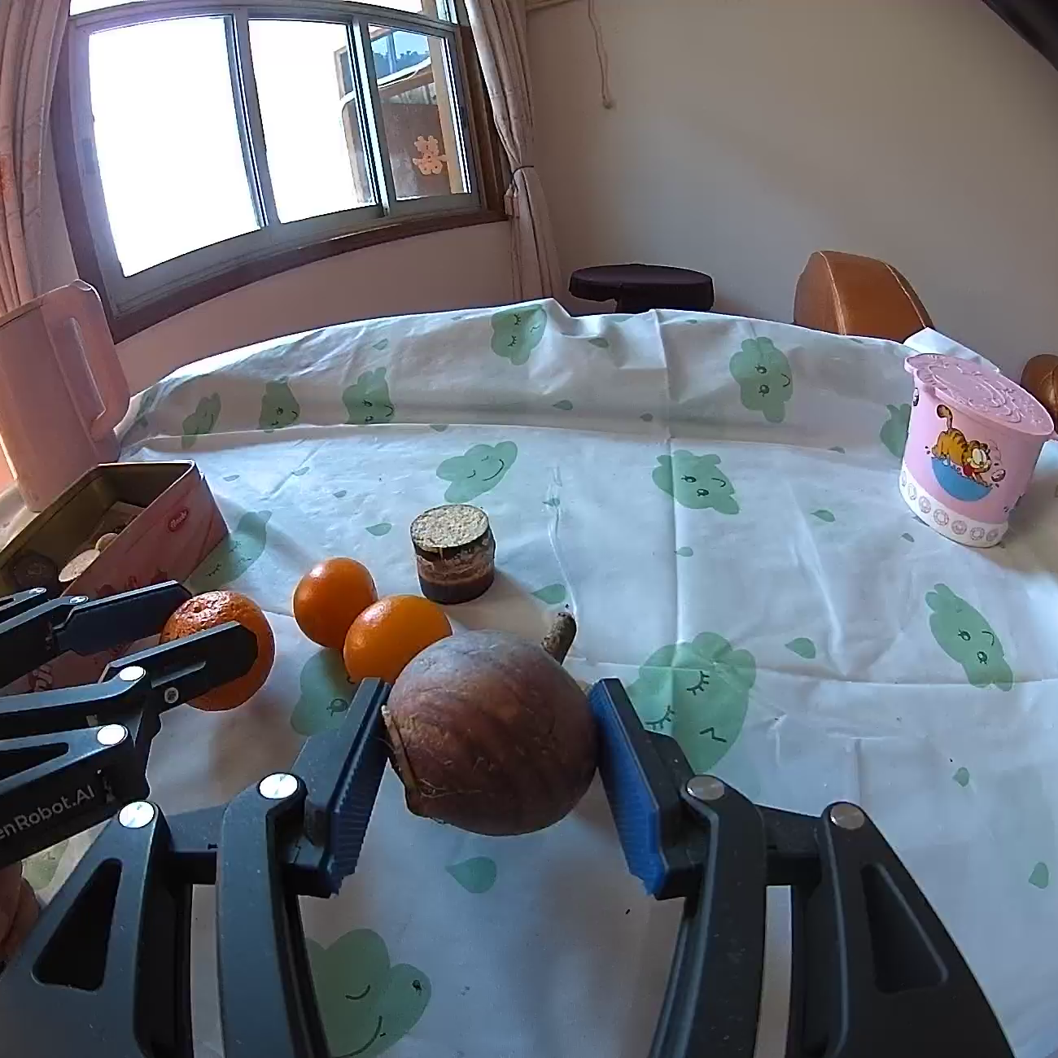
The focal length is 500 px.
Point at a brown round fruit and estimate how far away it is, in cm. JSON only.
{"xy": [492, 736], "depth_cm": 8.9}
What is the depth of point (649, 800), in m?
0.07
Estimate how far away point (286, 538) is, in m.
0.26
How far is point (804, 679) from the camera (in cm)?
15.0
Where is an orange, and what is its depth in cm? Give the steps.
Pixel: (334, 592)
Opposite edges: (305, 634), (358, 562)
Apparent size = √((358 − 305)² + (634 − 562)²) = 89 px
Real size ≈ 3.5 cm
Depth = focal length × real size / apparent size = 500 × 3.5 / 89 = 19.7 cm
